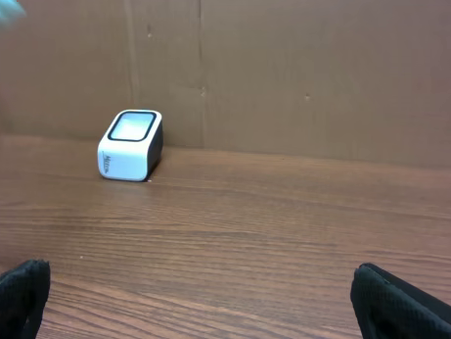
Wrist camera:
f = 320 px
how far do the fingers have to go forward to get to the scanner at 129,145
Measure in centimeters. 41.3cm
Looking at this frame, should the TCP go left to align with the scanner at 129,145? yep
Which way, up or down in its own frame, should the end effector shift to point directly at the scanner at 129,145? down
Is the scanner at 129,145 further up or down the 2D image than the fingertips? up
